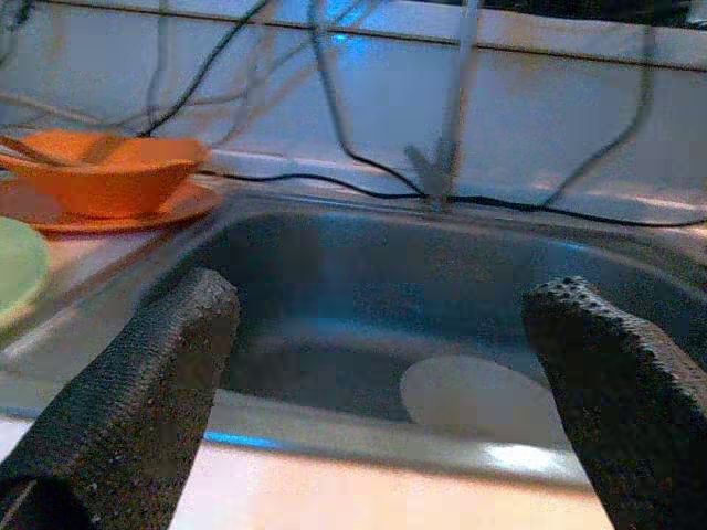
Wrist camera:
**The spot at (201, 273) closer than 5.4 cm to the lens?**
no

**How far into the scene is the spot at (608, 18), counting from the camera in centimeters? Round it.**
50 cm

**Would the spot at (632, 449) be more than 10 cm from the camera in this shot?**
no

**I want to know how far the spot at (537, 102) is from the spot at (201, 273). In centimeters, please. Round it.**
56 cm

